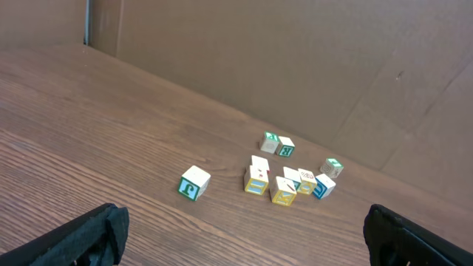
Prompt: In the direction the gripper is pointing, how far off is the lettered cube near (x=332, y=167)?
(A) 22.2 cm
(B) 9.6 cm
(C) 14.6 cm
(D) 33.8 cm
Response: (D)

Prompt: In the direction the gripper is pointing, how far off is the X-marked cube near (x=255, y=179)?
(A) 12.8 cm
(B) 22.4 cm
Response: (B)

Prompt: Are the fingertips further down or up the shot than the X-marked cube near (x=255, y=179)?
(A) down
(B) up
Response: (A)

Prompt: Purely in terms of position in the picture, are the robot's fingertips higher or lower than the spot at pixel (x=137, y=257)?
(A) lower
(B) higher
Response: (B)

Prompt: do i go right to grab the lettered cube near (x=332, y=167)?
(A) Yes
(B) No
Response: (A)

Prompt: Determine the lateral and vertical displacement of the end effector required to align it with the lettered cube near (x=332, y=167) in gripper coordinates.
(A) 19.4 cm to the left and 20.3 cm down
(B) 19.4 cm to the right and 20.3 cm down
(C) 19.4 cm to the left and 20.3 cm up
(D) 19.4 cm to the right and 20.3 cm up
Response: (B)

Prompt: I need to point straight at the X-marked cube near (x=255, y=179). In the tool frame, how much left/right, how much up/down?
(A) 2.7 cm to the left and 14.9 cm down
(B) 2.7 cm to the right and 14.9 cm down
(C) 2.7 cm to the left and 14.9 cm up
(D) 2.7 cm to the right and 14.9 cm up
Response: (B)

